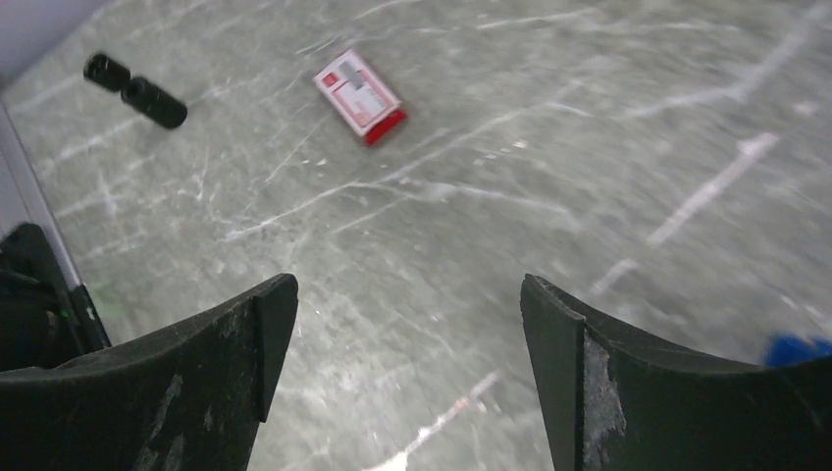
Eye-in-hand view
Input: how wide the white label is?
a: 3.8 centimetres b: 2.1 centimetres c: 1.2 centimetres
Output: a: 3.8 centimetres
Input: Work out how far the white label is from the camera's viewpoint.
a: 30.5 centimetres b: 100.9 centimetres c: 55.5 centimetres d: 16.8 centimetres
Output: a: 30.5 centimetres
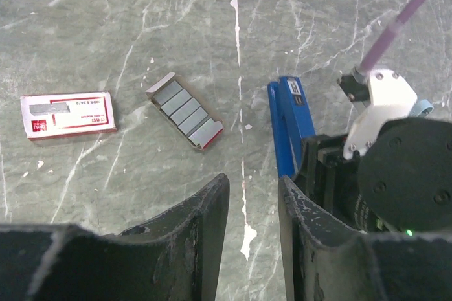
Input: how wide the tan-and-red box is?
a: 0.6 centimetres b: 2.1 centimetres c: 3.8 centimetres d: 1.1 centimetres
Output: c: 3.8 centimetres
Input: Work out how far the tan-and-red box is from the camera's viewpoint.
a: 52.3 centimetres b: 24.9 centimetres
Output: b: 24.9 centimetres
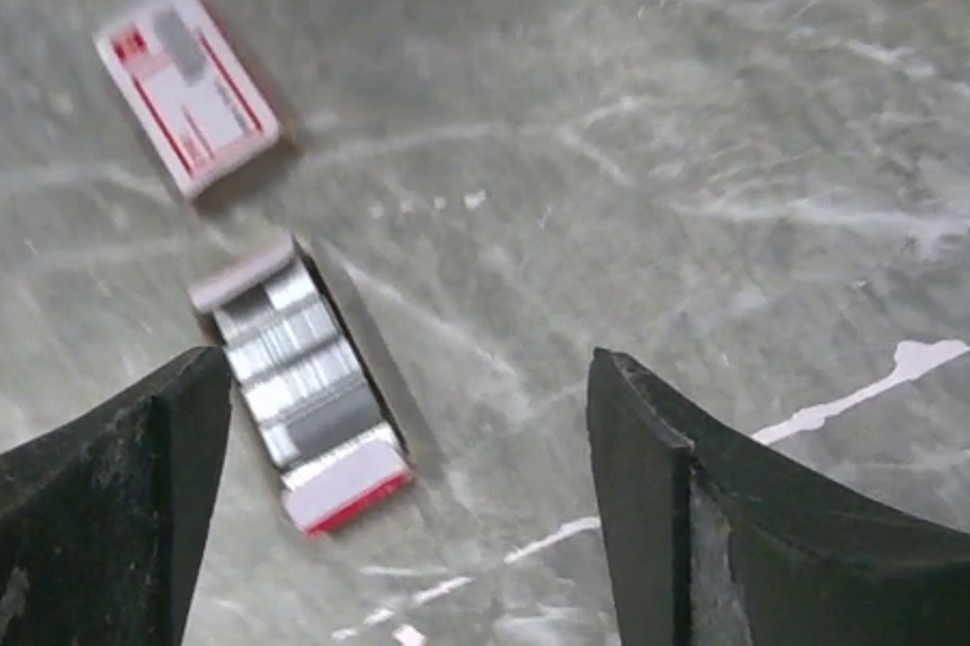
Input: Work out how far the white label at (195, 99) is from the camera's viewpoint.
a: 61.1 centimetres b: 29.1 centimetres
Output: b: 29.1 centimetres
